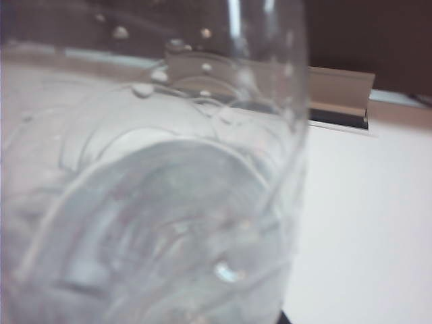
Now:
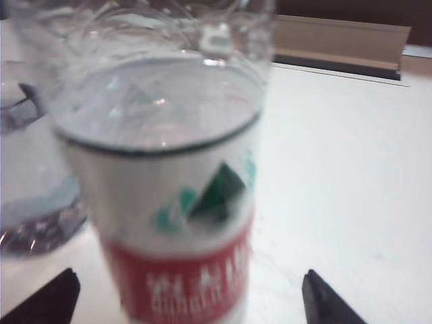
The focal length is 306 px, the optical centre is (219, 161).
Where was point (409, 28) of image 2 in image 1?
[373, 76]
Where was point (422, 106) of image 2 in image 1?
[391, 161]
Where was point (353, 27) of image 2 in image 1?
[320, 73]
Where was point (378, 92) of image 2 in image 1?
[346, 143]
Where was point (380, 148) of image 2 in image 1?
[351, 214]
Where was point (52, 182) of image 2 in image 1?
out of view
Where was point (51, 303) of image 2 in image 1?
on the gripper
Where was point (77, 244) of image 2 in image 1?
out of view
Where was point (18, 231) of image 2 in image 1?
out of view
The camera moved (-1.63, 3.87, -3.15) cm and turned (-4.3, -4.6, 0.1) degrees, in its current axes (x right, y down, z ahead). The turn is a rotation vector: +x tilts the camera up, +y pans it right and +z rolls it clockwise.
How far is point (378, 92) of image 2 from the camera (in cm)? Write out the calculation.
Same point in image 1: (346, 143)
Lens distortion: small
Corrected for the turn = (346, 143) rotated by (4.3, 4.6, -0.1) degrees = (377, 118)
Parallax in y = 118 - 92 = 26 px
Pixels from centre = 118 - 161 = -43 px
Depth = (focal length * move down - pixels from centre * move ahead) / parallax = (306 * 3.87 - (-43) * (-3.15)) / 26 = (1184.22 - 135.45) / 26 = 1048.77 / 26 = 40.3 cm
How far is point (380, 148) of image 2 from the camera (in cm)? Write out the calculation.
Same point in image 1: (351, 214)
Lens distortion: small
Corrected for the turn = (351, 214) rotated by (4.3, 4.6, -0.1) degrees = (380, 192)
Parallax in y = 192 - 148 = 44 px
Pixels from centre = 192 - 161 = 31 px
Depth = (focal length * move down - pixels from centre * move ahead) / parallax = (306 * 3.87 - 31 * (-3.15)) / 44 = (1184.22 - (-97.65)) / 44 = 1281.87 / 44 = 29.1 cm
